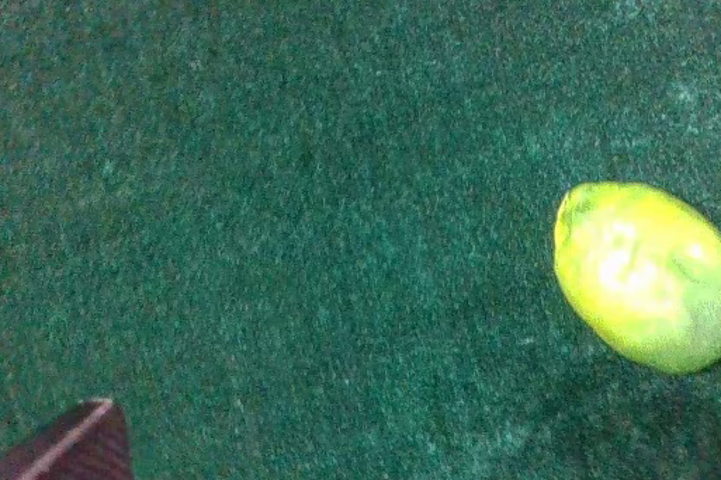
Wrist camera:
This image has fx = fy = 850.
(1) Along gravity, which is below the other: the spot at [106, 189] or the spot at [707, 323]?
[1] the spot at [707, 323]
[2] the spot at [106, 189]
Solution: 2
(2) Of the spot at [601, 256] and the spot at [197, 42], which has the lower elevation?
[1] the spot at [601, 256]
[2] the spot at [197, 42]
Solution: 2
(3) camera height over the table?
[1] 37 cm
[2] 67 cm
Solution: 1
